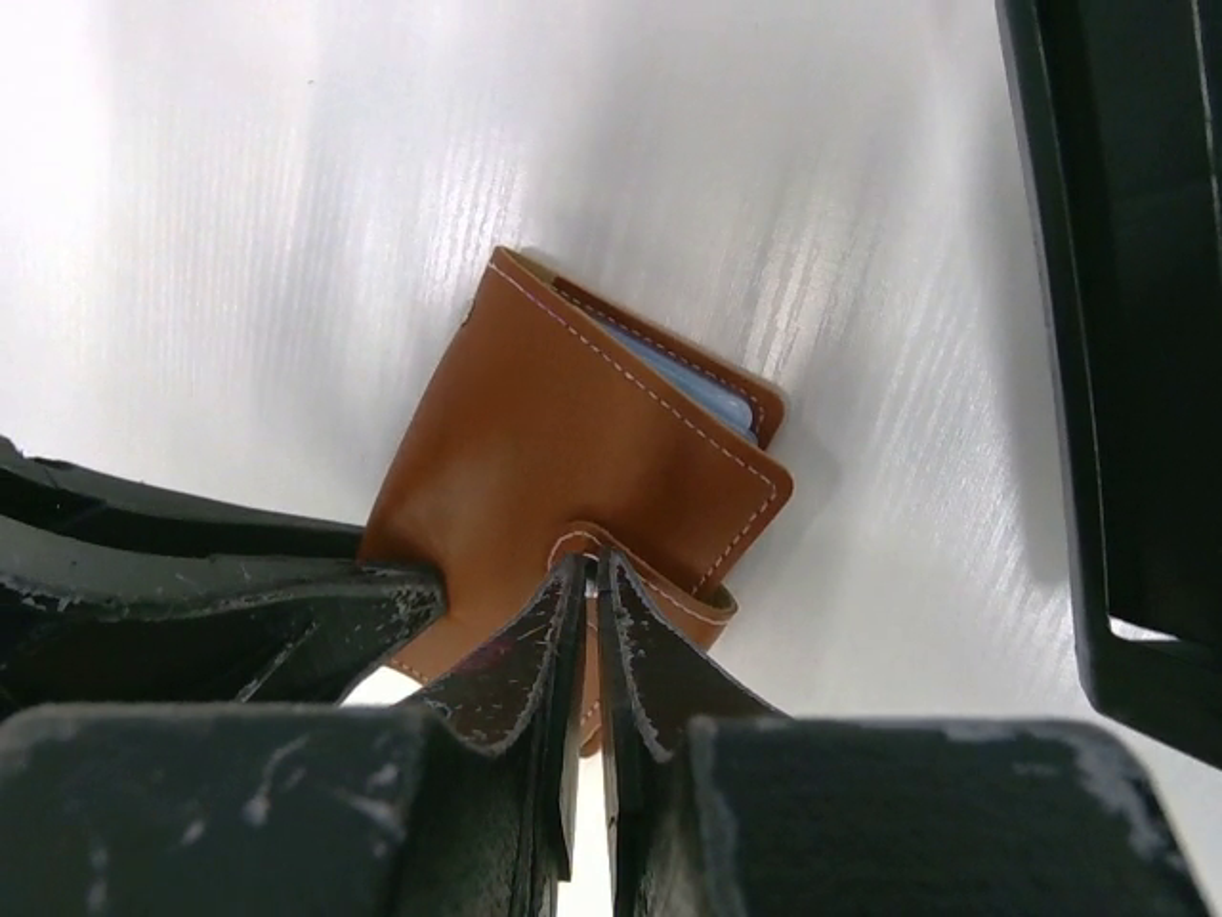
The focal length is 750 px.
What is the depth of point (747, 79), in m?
0.144
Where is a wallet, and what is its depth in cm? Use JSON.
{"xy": [558, 438], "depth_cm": 15.9}
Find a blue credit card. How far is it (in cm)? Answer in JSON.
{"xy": [728, 405], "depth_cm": 15.1}
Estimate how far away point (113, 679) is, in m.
0.121
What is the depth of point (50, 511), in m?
0.127
